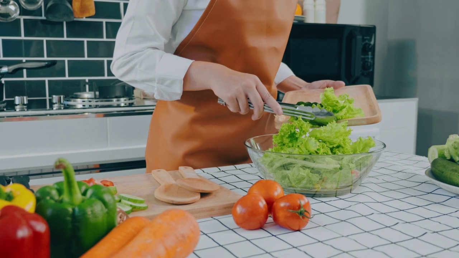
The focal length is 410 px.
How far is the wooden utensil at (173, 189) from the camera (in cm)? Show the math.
Endpoints: (151, 171), (196, 201)
Physical size: about 11.0 cm
Size in pixels = sqrt((196 - 151)^2 + (201 - 171)^2) = 54 px
Distance = focal length * physical size / size in pixels = 410 * 11.0 / 54 = 83.5 cm
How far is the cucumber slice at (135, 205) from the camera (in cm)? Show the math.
Endpoints: (120, 202), (148, 206)
Physical size: about 5.2 cm
Size in pixels = sqrt((148 - 120)^2 + (206 - 202)^2) = 28 px
Distance = focal length * physical size / size in pixels = 410 * 5.2 / 28 = 76.1 cm
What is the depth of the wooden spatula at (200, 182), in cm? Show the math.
Endpoints: (178, 169), (220, 187)
Physical size: about 9.4 cm
Size in pixels = sqrt((220 - 178)^2 + (187 - 169)^2) = 46 px
Distance = focal length * physical size / size in pixels = 410 * 9.4 / 46 = 83.8 cm
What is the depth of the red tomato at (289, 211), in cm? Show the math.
Endpoints: (271, 211), (311, 211)
Physical size: about 6.6 cm
Size in pixels = 311 - 271 = 40 px
Distance = focal length * physical size / size in pixels = 410 * 6.6 / 40 = 67.7 cm
